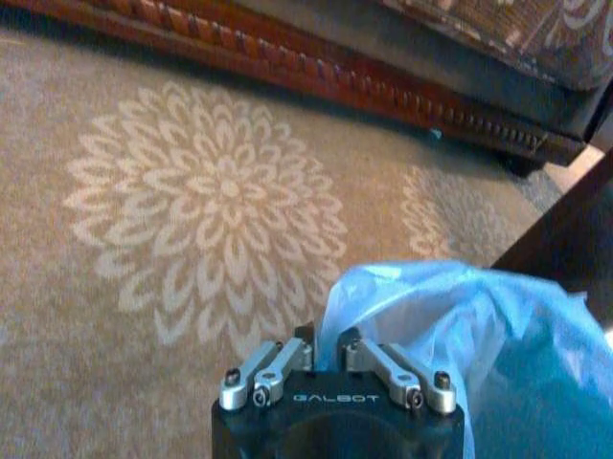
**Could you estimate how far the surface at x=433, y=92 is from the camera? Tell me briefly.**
29.5in from the camera.

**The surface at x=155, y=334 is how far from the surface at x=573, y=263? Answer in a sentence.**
The distance is about 24.0in.

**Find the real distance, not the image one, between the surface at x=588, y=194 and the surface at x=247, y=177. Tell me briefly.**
About 21.5in, straight-line.

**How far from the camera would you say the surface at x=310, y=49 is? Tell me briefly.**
Estimated at 23.4in.

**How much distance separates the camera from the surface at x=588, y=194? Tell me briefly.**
Maybe 18.6in.

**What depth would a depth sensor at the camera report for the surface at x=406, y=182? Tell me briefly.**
Somewhere near 30.9in.

